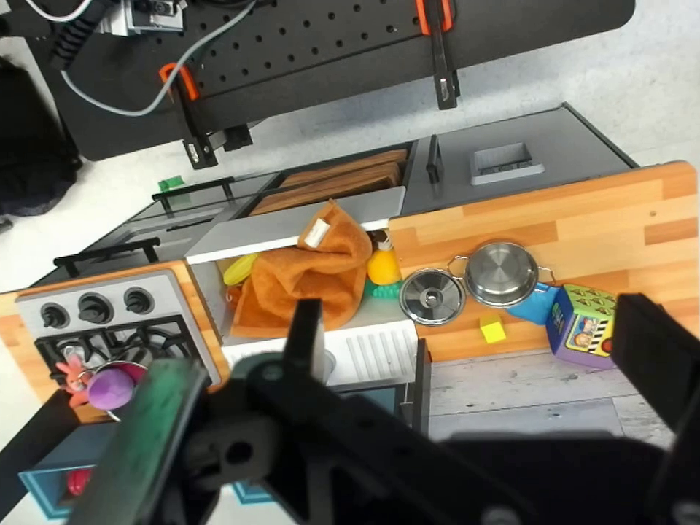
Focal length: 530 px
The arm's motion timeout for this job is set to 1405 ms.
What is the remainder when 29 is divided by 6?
The remainder is 5.
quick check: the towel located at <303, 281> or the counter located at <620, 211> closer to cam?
counter
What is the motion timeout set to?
1405 ms
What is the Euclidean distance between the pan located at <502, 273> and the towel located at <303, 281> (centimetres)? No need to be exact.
30
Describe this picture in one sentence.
A robot's wrist camera looks over a toy-like kitchen with a stove, a sink area holding an orange towel, and a wooden counter with a metal pot and other small items.
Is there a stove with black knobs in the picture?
Yes, there is.
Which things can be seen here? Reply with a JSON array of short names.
["orange towel", "metal pot", "metal lid", "yellow block", "colourful box-shaped toy", "stove with black knobs", "wooden counter", "black gripper", "orange and black clamps"]
